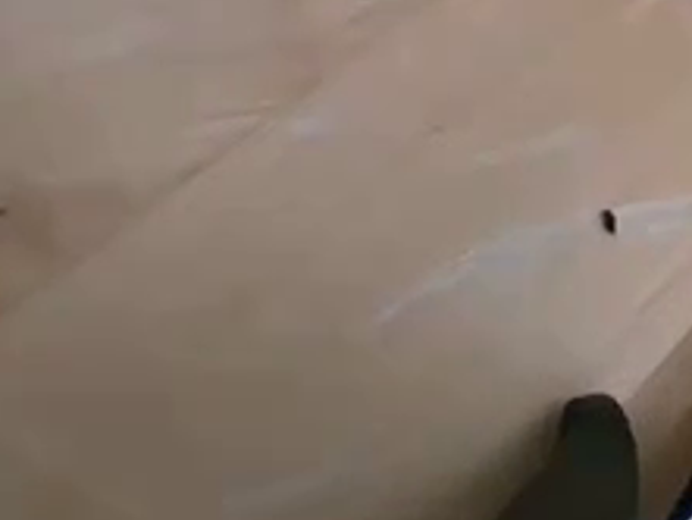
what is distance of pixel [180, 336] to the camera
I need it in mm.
83 mm
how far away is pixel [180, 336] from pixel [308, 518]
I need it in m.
0.019 m
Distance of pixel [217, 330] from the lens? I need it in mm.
84 mm
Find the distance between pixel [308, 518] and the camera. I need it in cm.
8.9 cm
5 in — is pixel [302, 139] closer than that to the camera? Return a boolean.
true
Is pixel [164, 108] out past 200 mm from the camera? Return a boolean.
false
